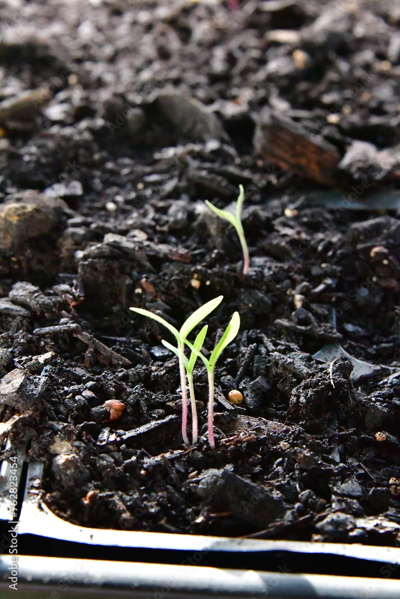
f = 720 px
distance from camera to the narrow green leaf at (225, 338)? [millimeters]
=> Depth: 181 mm.
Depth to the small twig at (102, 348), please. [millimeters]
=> 215 mm.
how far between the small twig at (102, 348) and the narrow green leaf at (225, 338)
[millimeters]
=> About 49 mm apart.
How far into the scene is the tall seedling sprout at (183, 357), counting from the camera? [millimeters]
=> The depth is 189 mm.
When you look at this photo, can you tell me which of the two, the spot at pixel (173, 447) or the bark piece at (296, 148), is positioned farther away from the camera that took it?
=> The bark piece at (296, 148) is deeper.
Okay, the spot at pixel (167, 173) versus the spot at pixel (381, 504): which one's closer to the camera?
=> It looks like the spot at pixel (381, 504) is nearer.
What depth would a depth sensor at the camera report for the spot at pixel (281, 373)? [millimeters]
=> The depth is 211 mm.
